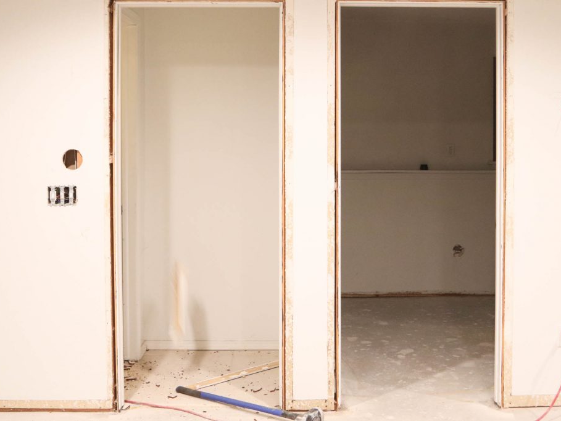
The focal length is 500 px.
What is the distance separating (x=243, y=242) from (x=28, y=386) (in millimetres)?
1558

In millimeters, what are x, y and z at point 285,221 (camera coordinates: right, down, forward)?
(25, 57, 2522)

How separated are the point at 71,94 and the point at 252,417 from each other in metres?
1.85

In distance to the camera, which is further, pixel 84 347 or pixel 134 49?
pixel 134 49

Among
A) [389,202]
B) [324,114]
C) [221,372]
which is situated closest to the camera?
[324,114]

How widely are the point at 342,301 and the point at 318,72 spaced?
9.85 feet

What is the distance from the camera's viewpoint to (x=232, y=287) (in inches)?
138

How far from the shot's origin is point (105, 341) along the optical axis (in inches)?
99.8

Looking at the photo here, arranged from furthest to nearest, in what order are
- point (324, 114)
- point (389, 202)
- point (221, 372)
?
point (389, 202) → point (221, 372) → point (324, 114)

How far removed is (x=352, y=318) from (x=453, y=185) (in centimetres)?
190

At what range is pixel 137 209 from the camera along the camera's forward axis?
336 centimetres

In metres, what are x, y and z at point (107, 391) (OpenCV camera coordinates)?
(-0.88, 0.91, 2.54)

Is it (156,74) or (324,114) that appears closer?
(324,114)

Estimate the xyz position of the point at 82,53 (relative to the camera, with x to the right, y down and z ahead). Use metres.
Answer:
(-0.99, -0.78, 2.50)

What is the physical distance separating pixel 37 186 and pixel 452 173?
13.3 feet

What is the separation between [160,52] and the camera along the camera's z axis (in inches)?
136

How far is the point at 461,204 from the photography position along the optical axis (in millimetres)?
5249

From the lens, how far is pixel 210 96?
346 cm

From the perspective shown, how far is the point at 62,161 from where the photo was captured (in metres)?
2.52

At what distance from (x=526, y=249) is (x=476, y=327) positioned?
5.79 ft

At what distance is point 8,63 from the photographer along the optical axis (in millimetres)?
2500

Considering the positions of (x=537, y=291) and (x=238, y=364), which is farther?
(x=238, y=364)

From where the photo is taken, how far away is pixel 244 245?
351 centimetres
